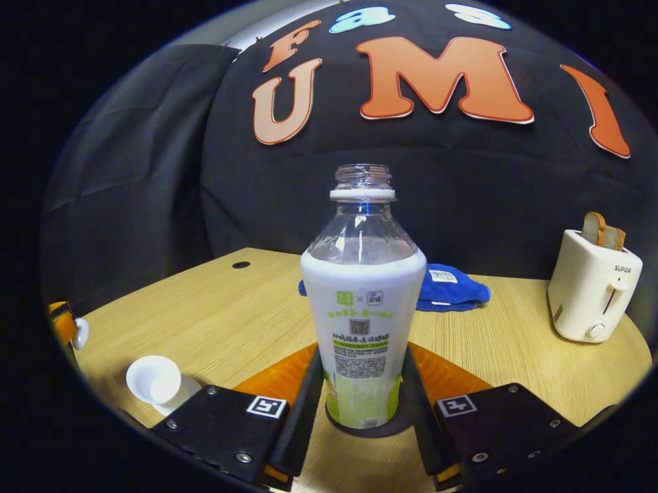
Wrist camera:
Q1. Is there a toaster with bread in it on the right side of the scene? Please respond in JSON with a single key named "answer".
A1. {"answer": "yes"}

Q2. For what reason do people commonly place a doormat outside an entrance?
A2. People commonly use a doormat so that dirt and moisture can be wiped from shoes before entering.

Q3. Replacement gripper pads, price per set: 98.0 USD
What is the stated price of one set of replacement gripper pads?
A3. 98.0 USD

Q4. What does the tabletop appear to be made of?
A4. The tabletop appears to be made of light-coloured wood or a wood-effect material.

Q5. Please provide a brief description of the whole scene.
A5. A gripper holds an open bottle with a white and green label above a light wooden table. A white cup, a blue cloth-like item and a white appliance holding slices of bread are also on the table. Behind them, a dark fabric backdrop is decorated with large colourful letters.

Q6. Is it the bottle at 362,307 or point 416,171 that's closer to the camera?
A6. the bottle at 362,307

